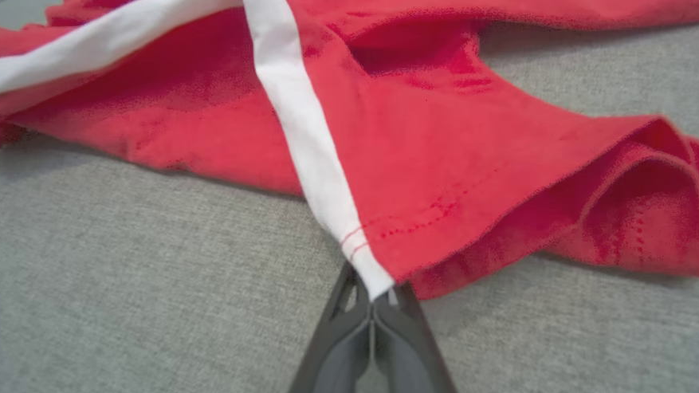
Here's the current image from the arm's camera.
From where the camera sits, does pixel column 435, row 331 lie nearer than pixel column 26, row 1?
Yes
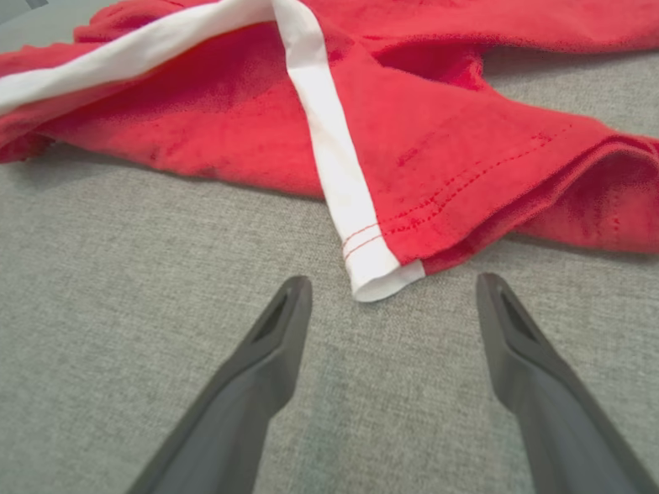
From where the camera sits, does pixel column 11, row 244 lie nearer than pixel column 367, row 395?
No
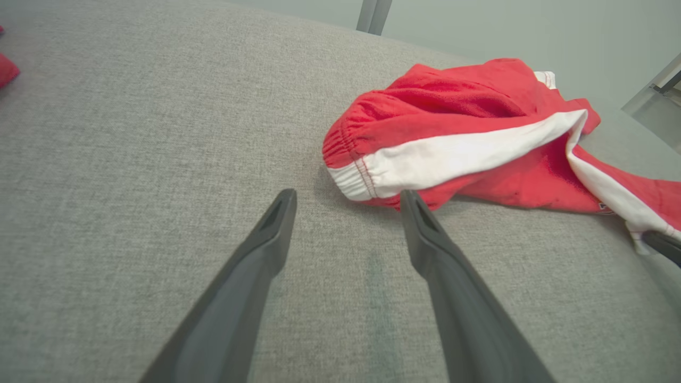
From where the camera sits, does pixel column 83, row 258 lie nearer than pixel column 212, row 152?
Yes
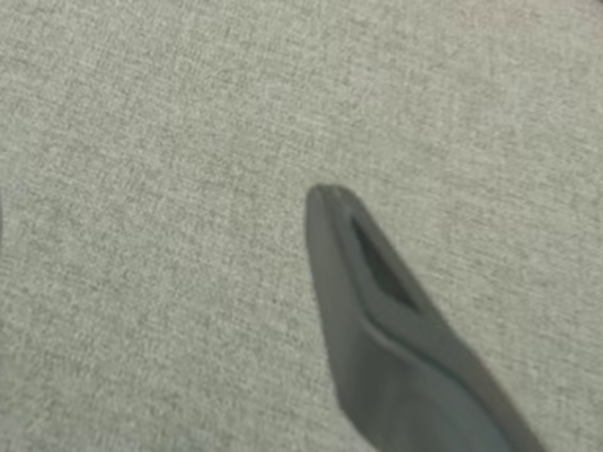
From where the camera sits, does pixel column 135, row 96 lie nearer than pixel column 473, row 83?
Yes
